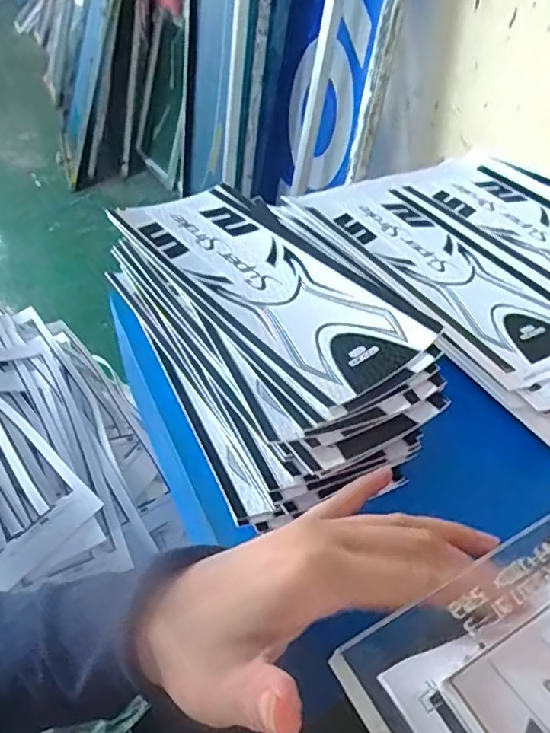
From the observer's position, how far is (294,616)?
0.225 m

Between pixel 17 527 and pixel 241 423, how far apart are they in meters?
0.419

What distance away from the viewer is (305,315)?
398 millimetres

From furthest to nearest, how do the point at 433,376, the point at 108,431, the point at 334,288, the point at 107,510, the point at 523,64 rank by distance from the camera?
the point at 523,64
the point at 108,431
the point at 107,510
the point at 334,288
the point at 433,376

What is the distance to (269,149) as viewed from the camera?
2143 mm

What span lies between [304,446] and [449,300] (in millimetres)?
214

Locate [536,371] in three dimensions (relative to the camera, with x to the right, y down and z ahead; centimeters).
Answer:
(17.7, 0.3, 40.4)

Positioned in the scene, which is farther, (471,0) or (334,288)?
(471,0)

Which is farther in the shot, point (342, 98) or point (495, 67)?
point (342, 98)

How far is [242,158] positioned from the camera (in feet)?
6.958

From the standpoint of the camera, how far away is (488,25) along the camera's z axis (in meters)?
1.352

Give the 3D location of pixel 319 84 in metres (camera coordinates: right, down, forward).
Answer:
(0.124, -0.762, 1.718)

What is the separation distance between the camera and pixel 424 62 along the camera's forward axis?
5.356 ft

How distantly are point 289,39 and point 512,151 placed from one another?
0.949 m

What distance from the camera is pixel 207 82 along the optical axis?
240.4 centimetres

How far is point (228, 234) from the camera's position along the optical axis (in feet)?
1.599

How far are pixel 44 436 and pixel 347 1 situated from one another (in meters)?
1.400

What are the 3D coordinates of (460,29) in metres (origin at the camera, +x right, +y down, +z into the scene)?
(0.432, -0.779, 1.458)

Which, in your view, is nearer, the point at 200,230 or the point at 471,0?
the point at 200,230

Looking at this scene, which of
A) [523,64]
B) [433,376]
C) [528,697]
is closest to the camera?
[528,697]

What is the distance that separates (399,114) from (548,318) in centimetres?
143.9

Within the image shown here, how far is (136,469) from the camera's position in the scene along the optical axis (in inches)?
30.34

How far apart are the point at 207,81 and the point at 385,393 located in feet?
7.649
